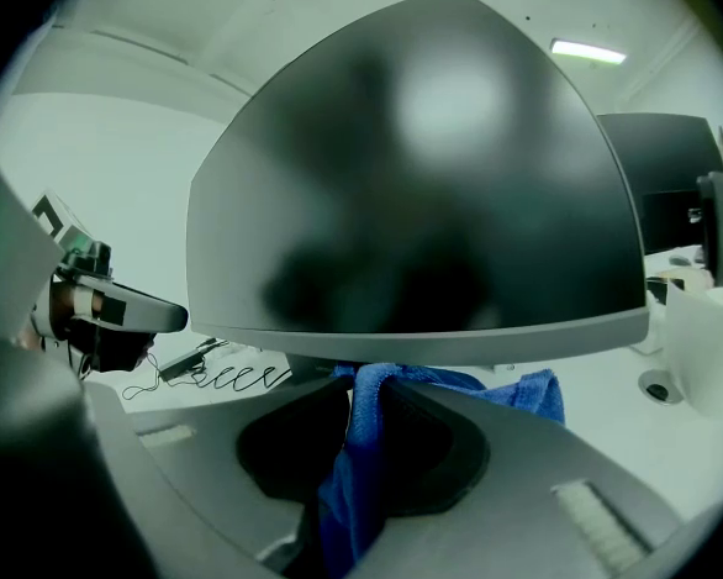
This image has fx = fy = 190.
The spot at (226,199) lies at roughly 0.19 m from the camera.
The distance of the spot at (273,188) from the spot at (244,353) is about 0.51 m.
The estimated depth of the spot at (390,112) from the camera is 0.09 m.
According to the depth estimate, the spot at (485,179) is 0.07 m from the camera.
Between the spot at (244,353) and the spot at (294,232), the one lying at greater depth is the spot at (244,353).
